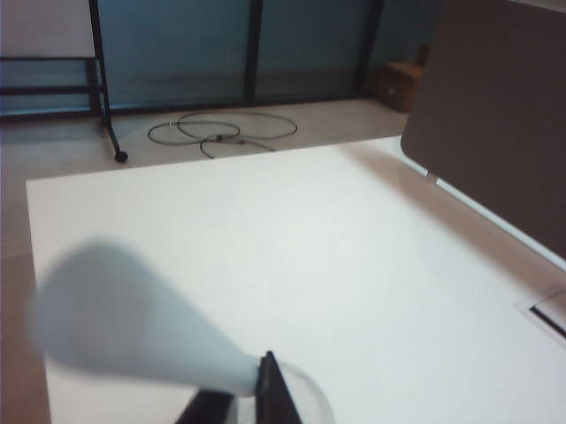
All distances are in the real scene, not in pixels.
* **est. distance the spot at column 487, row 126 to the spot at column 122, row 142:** 2126 mm
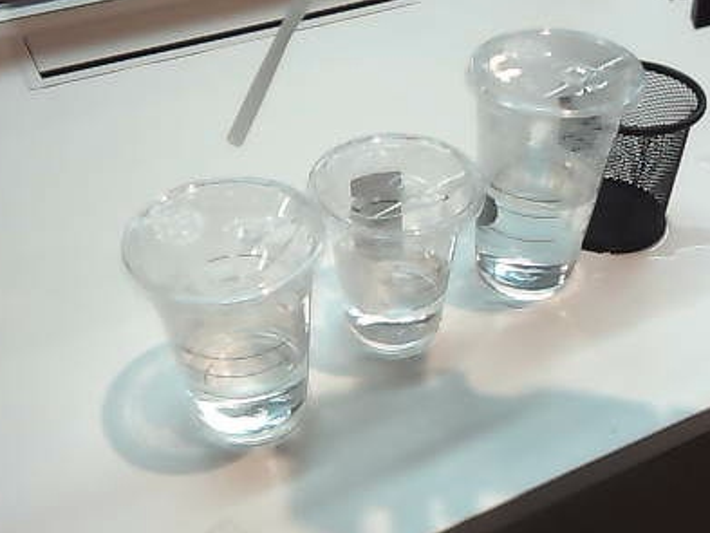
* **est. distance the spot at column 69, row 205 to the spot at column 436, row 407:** 324 mm
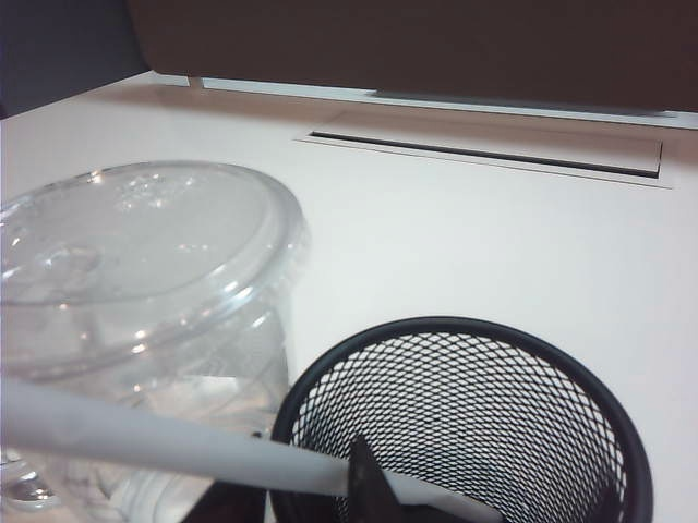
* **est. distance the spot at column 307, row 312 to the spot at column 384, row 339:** 166 mm
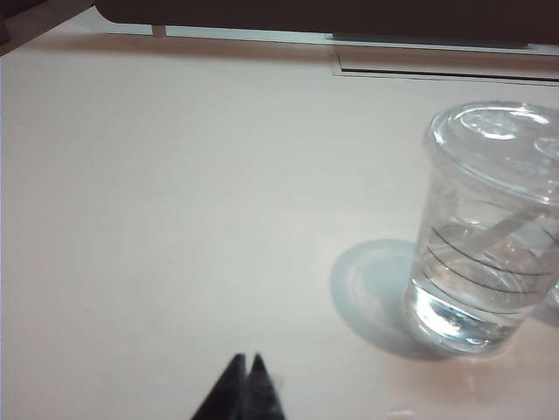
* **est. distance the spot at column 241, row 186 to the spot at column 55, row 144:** 203 mm
